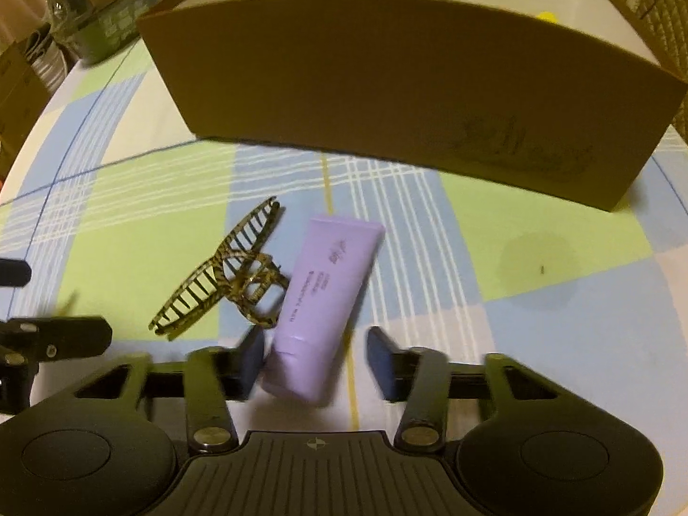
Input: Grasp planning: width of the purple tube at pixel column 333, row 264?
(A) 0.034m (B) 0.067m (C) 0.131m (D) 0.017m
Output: (A) 0.034m
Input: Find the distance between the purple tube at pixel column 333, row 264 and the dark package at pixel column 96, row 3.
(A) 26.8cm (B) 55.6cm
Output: (B) 55.6cm
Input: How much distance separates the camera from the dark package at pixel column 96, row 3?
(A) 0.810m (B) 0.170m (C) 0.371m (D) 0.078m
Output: (C) 0.371m
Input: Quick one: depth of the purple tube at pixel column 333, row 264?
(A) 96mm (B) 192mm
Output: (B) 192mm
